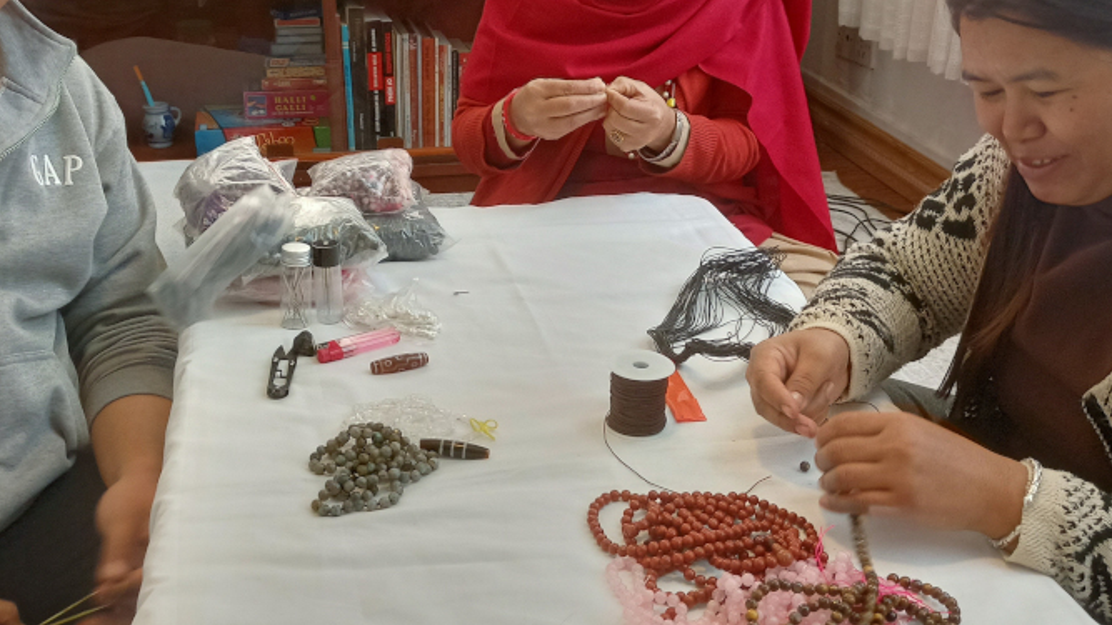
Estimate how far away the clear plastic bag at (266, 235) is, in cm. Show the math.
Edge pixels: (149, 288), (361, 213)
True size parallel to the image plane ≈ 23.2 cm
Size in pixels = sqrt((361 - 149)^2 + (288 - 213)^2) = 225 px
Focal length ≈ 1180 px
Distance from the camera = focal length * true size / size in pixels = 1180 * 23.2 / 225 = 121.7 cm
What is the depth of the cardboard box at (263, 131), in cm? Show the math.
Edge pixels: (194, 130), (316, 138)
True size parallel to the image plane ≈ 29.9 cm
Size in pixels = sqrt((316 - 194)^2 + (138 - 130)^2) = 122 px
Distance from the camera = focal length * true size / size in pixels = 1180 * 29.9 / 122 = 289.2 cm
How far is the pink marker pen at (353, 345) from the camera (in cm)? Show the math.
Edge pixels: (316, 355), (400, 334)
True size parallel to the image plane ≈ 8.5 cm
Size in pixels = sqrt((400 - 316)^2 + (355 - 334)^2) = 87 px
Distance from the camera = focal length * true size / size in pixels = 1180 * 8.5 / 87 = 115.3 cm
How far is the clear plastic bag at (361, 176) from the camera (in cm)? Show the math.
Edge pixels: (311, 186), (411, 178)
True size parallel to the image plane ≈ 11.8 cm
Size in pixels = sqrt((411 - 311)^2 + (186 - 178)^2) = 100 px
Distance from the camera = focal length * true size / size in pixels = 1180 * 11.8 / 100 = 139.2 cm
